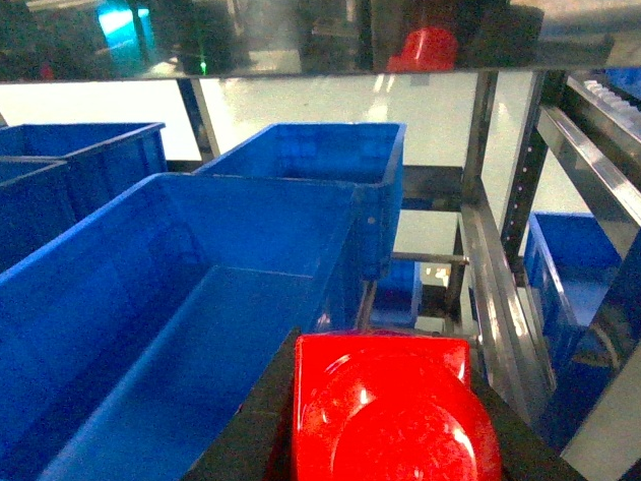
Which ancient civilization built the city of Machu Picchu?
The Inca

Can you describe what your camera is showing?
Several blue bins sit on and around a metal rack, with a shiny red object in the foreground at the bottom of the view and another red object on a shelf above.

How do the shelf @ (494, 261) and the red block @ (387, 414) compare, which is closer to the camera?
the red block

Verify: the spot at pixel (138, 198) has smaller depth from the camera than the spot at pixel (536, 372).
no

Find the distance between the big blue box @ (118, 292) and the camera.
approximately 549 millimetres

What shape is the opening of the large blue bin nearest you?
Roughly rectangular

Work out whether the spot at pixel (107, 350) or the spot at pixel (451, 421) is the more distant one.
the spot at pixel (107, 350)

